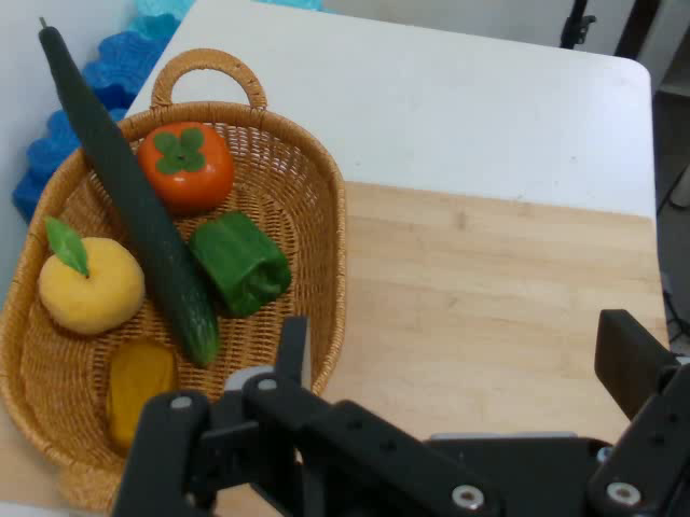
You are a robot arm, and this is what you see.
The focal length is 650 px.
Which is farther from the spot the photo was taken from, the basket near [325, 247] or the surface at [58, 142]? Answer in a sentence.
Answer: That's the surface at [58, 142].
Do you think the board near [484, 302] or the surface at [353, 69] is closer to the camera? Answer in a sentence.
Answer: The board near [484, 302] is the nearer one.
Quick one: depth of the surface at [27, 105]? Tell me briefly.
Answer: Somewhere near 82.2 centimeters.
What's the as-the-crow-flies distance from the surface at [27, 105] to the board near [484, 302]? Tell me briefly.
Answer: Close to 61.5 centimeters.
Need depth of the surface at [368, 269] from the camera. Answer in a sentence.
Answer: Its depth is about 61.7 centimeters.
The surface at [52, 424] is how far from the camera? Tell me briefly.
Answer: Roughly 48.6 centimeters from the viewpoint.
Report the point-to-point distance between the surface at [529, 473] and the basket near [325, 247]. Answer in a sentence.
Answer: The distance is about 48.7 centimeters.
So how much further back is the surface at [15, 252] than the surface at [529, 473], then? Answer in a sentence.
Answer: It's 73.8 centimeters farther away.
